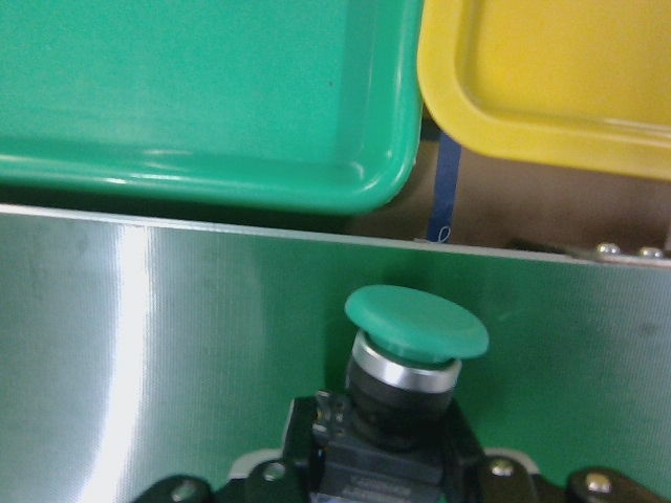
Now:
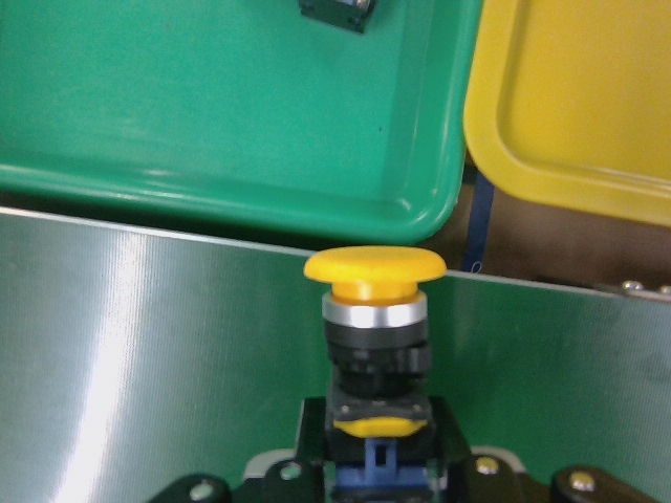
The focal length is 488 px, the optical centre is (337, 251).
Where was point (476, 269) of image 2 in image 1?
[444, 235]
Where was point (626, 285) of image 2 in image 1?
[601, 248]
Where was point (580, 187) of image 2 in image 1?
[553, 138]
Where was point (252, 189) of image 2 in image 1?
[190, 160]
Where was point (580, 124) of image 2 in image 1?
[555, 66]
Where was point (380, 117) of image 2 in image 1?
[329, 71]
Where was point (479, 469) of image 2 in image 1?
on the gripper
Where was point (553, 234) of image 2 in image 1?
[527, 192]
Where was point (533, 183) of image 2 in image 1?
[499, 138]
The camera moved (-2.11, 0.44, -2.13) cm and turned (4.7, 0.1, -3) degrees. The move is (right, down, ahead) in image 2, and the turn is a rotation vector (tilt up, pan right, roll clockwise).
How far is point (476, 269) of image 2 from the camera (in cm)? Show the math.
Match in image 1: (444, 235)
Lens distortion: small
Corrected for the turn = (444, 235) rotated by (-4.7, -0.1, 3) degrees = (443, 281)
Shift in x = 443 − 476 = -33 px
Pixels from centre = 443 − 337 = 106 px
Depth = (focal length × move right − pixels from centre × move ahead) ÷ shift = (488 × (-2.11) − 106 × (-2.13)) ÷ (-33) = (-1029.68 − (-225.78)) ÷ (-33) = -803.9 ÷ (-33) = 24.4 cm
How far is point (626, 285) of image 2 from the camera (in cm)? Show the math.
Match in image 1: (601, 248)
Lens distortion: small
Corrected for the turn = (601, 248) rotated by (-4.7, -0.1, 3) degrees = (600, 302)
Shift in x = 600 − 626 = -26 px
Pixels from centre = 600 − 337 = 263 px
Depth = (focal length × move right − pixels from centre × move ahead) ÷ shift = (488 × (-2.11) − 263 × (-2.13)) ÷ (-26) = (-1029.68 − (-560.19)) ÷ (-26) = -469.49 ÷ (-26) = 18.1 cm
